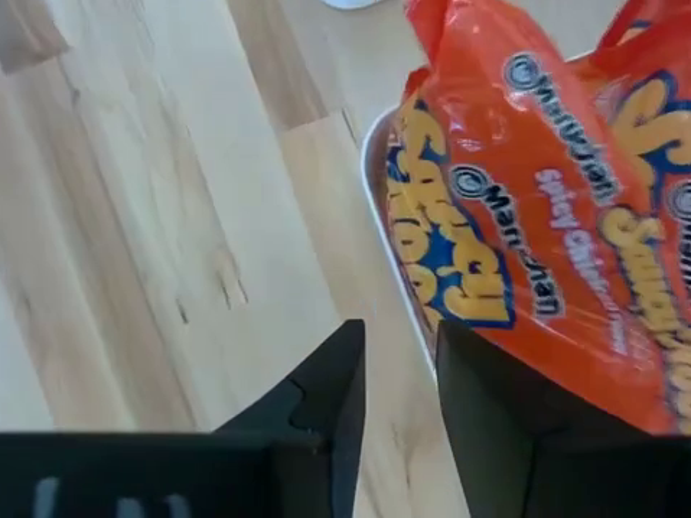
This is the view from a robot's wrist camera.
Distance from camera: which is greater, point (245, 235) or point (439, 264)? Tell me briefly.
Ranking point (245, 235) and point (439, 264) by depth, the farther comes out as point (245, 235).

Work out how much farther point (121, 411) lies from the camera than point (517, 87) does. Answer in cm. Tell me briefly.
The depth of point (121, 411) exceeds that of point (517, 87) by 17.0 cm.

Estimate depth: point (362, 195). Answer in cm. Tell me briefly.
Point (362, 195) is at a depth of 24.8 cm.

